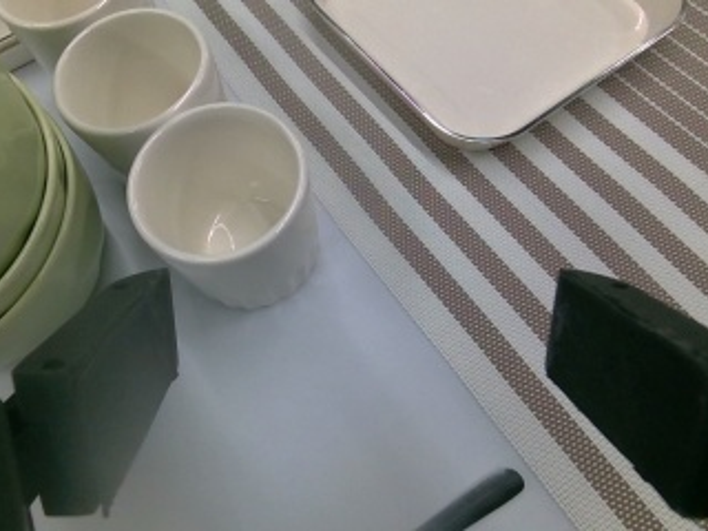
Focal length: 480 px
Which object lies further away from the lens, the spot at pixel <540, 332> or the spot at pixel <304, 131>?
The spot at pixel <304, 131>.

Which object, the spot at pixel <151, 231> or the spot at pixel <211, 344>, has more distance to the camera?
The spot at pixel <211, 344>.

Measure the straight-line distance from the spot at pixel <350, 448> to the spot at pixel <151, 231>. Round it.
11 cm.

